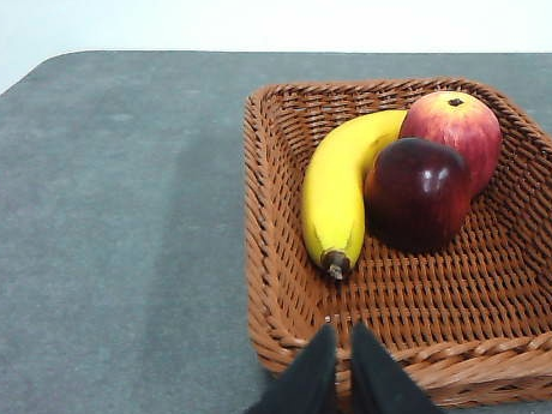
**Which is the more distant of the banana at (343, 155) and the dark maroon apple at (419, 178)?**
The banana

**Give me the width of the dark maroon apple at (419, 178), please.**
2.4 inches

